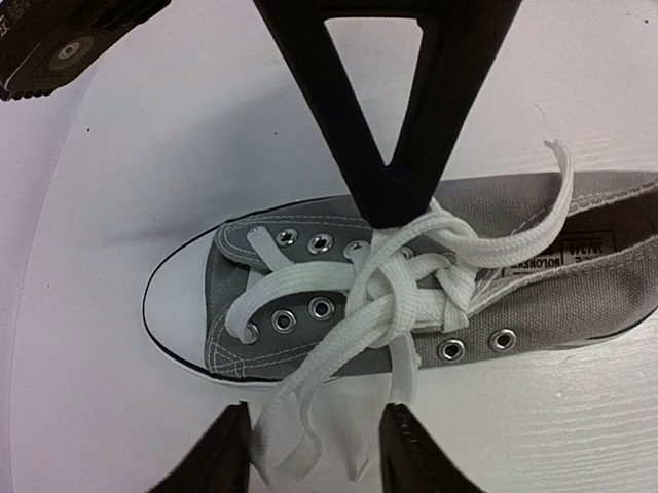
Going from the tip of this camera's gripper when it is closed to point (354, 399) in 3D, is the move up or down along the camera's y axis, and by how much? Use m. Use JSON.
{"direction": "down", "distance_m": 0.021}

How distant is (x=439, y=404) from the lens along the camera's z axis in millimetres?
134

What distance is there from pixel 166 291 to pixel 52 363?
0.240 m

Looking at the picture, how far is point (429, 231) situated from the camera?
0.310 feet

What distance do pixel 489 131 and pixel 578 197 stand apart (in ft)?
0.289

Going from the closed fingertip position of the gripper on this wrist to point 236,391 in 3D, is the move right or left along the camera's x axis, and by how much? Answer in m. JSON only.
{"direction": "left", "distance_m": 0.046}

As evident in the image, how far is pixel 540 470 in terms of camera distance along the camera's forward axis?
0.345 ft

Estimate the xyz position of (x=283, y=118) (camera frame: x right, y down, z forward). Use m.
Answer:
(-0.025, -0.081, 0.224)

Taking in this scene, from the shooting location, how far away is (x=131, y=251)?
0.821 ft

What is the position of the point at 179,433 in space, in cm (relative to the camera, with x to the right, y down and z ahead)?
(-8.7, 12.0, 18.1)

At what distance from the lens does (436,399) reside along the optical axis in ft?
0.444

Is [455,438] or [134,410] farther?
[134,410]

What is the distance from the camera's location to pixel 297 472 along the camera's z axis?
0.145 m

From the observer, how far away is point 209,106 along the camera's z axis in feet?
0.872

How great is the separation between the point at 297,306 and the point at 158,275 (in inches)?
3.33

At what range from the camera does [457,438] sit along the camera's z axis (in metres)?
0.126

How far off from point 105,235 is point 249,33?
0.748 feet

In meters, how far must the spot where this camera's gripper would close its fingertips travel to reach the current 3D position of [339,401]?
0.063

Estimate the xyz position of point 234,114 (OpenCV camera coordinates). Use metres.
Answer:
(-0.064, -0.095, 0.247)

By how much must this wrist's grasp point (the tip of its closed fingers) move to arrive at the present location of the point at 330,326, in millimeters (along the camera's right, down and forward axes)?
(4, -20, 33)

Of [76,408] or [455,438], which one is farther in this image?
[76,408]

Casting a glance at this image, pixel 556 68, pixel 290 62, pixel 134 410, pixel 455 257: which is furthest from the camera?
pixel 134 410

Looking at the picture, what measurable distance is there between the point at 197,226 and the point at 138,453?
0.549ft

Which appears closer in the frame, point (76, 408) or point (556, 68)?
point (556, 68)

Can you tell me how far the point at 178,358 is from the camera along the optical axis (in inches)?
6.05

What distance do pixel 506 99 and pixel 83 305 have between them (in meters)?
0.357

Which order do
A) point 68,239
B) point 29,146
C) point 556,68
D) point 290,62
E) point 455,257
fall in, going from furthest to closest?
point 29,146
point 68,239
point 556,68
point 455,257
point 290,62
